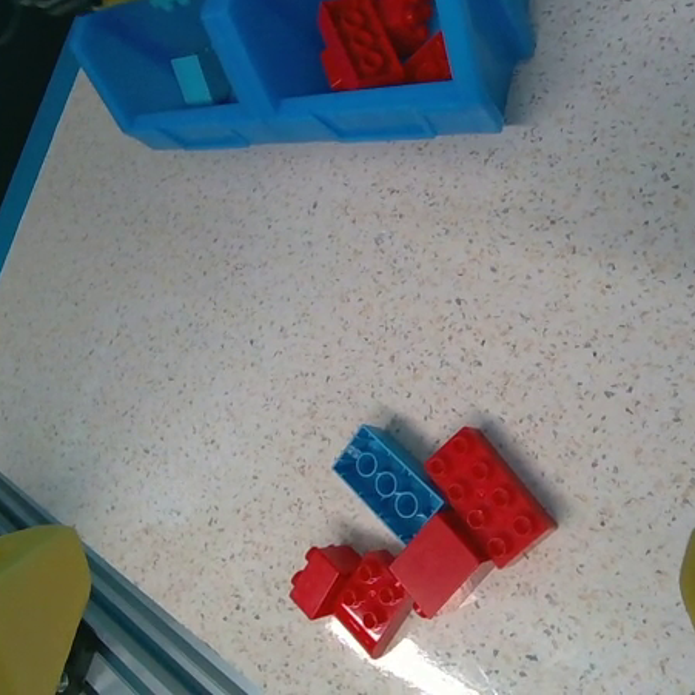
**Question:** Teleop here — fingers closer to the square blue brick at 376,467 or the shallow blue plastic tray at 253,5?
**Answer:** the square blue brick

